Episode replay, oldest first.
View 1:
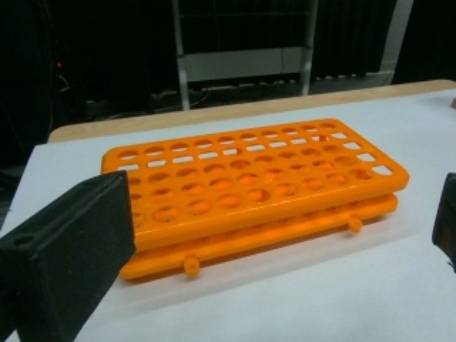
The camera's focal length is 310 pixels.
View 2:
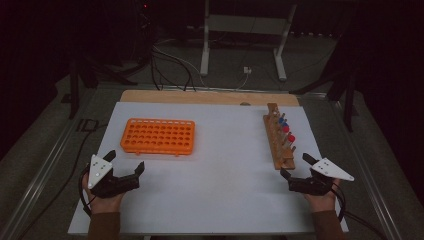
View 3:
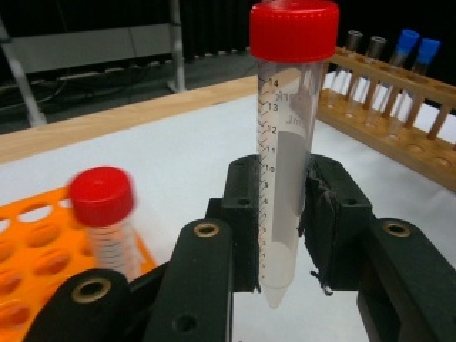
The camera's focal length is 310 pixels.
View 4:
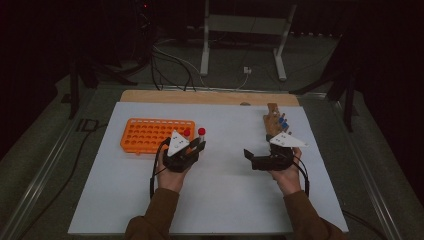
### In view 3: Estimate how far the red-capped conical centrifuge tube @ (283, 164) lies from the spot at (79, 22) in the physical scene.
1.90m

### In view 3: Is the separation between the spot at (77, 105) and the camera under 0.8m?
no

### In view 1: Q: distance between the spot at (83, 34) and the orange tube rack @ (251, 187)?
1.80m

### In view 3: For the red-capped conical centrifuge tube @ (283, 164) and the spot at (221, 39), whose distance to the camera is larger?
the spot at (221, 39)

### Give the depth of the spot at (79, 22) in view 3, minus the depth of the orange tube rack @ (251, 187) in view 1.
1.40m

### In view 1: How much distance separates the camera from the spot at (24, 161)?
1.34m

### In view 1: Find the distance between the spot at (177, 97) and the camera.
2.17m

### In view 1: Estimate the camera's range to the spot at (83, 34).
1.69m

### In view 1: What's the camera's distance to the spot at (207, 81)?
2.19m

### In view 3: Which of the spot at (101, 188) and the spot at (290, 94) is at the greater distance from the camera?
the spot at (101, 188)

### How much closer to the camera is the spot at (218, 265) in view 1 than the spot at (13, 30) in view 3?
1.27m

